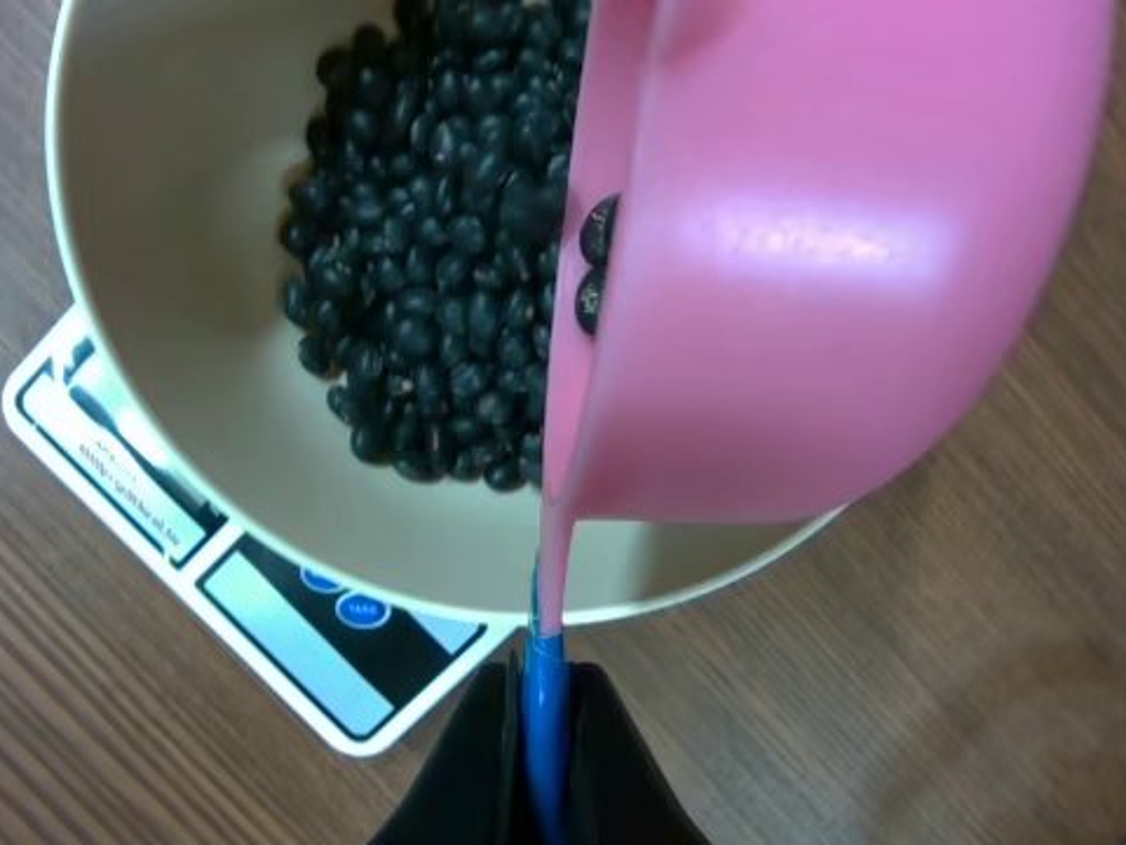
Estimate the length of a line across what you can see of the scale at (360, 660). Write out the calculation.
True span ≈ 15.2 cm
Opposite edges: (6, 385), (440, 699)
Apparent span = √((440 - 6)² + (699 - 385)²) = 536 px
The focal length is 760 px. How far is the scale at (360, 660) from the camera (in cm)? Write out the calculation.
Distance from the camera = focal length × true span / apparent span = 760 × 15.2 / 536 = 21.6 cm
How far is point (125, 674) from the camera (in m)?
0.235
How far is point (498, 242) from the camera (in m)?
0.174
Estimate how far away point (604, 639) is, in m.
0.239
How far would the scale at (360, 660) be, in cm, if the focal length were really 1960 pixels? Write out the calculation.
Distance from the camera = focal length × true span / apparent span = 1960 × 15.2 / 536 = 55.6 cm
